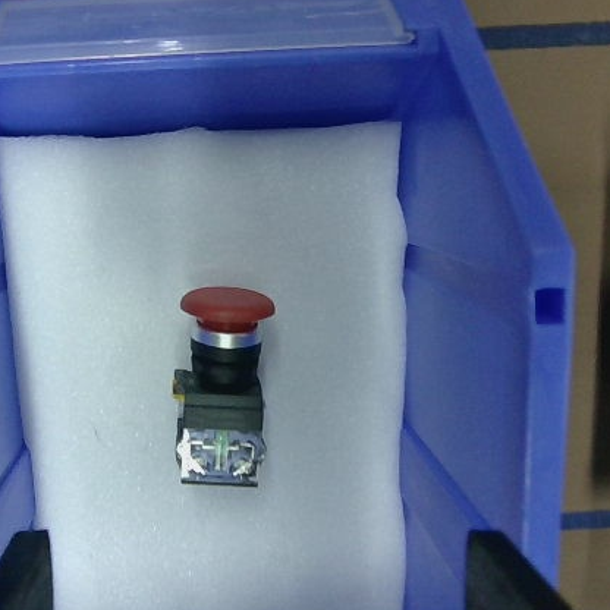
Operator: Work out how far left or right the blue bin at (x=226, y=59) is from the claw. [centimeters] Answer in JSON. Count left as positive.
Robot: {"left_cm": 0.8}
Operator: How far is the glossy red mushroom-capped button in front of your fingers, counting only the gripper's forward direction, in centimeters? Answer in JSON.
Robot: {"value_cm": 10.8}
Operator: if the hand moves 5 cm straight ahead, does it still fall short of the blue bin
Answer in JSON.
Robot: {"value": true}
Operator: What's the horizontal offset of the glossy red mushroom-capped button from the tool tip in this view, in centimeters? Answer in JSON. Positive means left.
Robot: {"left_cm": 0.5}
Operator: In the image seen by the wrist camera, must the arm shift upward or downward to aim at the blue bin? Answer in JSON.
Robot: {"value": "up"}
